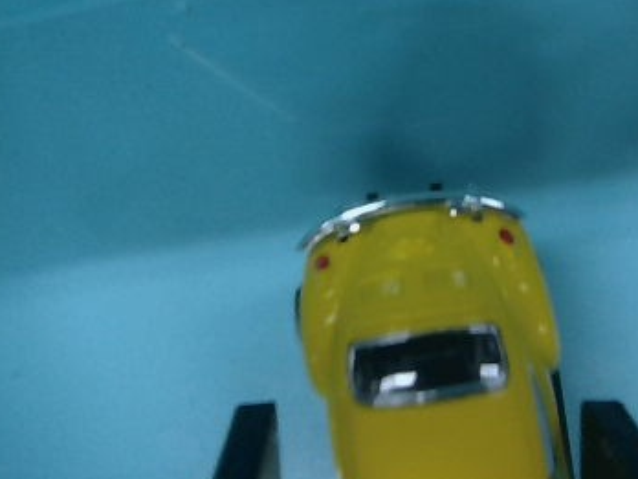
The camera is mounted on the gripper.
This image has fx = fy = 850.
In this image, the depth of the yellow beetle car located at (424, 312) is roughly 13.0 cm.
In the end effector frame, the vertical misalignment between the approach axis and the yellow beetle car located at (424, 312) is 3.4 cm up.
